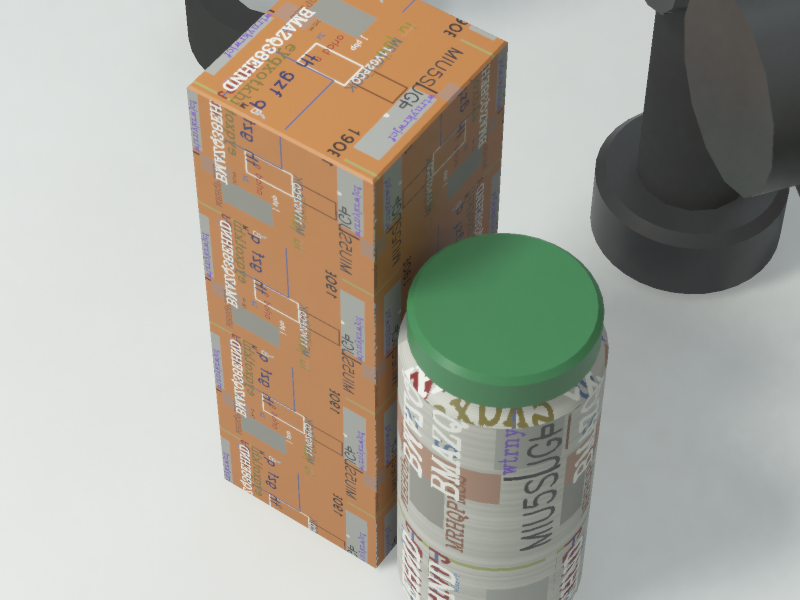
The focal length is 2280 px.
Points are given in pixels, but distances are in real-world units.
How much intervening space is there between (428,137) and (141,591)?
22.4cm

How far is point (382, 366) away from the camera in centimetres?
72.5

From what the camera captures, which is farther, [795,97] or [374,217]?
[374,217]

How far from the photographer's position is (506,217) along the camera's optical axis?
916 millimetres

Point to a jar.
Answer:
(498, 421)

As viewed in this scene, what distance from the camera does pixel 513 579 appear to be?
75.6 centimetres

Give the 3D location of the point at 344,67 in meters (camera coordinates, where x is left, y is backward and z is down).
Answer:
(0.017, -0.682, -0.070)

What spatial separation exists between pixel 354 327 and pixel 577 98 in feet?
0.92

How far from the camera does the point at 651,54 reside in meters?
0.83

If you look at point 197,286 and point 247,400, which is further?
point 197,286

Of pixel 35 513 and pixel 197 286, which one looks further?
pixel 197 286

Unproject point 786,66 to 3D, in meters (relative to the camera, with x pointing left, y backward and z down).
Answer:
(-0.095, -0.562, -0.058)

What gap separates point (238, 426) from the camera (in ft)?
2.63

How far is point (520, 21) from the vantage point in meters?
0.99

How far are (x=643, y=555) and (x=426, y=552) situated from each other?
9.6 cm

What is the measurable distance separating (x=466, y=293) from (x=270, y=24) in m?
0.10

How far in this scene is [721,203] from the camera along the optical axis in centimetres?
87.2

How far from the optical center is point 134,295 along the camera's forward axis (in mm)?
890
